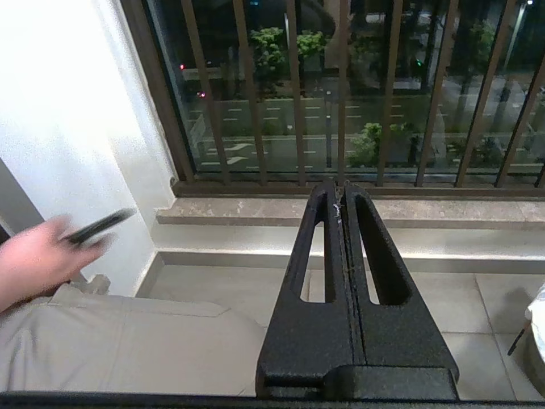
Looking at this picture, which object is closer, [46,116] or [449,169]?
[46,116]

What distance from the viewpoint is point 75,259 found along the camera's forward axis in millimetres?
514

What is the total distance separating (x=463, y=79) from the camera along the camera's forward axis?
95.0cm

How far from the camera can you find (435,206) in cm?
116.5

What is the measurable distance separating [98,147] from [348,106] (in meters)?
0.728

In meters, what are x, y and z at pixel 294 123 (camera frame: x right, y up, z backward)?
(0.069, 0.242, -1.107)

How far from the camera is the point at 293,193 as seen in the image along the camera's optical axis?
4.086ft

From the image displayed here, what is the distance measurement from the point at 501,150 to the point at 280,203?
71.3 cm

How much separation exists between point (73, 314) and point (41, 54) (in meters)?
0.731

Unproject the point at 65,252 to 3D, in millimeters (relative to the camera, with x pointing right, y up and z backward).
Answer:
(-265, -62, -500)

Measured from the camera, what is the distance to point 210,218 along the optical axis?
1.257 meters

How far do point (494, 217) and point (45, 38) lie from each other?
51.79 inches

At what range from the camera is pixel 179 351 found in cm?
46.0

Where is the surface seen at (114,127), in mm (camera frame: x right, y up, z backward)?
(-448, 222, -1110)

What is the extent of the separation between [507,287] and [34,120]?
1473mm

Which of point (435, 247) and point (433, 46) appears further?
point (435, 247)

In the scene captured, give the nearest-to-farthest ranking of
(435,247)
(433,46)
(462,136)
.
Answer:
(433,46), (462,136), (435,247)

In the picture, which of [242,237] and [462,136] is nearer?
[462,136]

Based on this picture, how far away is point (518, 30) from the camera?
0.850 meters

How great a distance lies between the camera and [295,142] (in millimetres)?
1157

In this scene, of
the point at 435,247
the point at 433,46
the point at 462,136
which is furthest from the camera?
the point at 435,247

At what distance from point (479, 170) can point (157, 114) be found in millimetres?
1028

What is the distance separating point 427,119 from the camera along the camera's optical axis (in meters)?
1.032
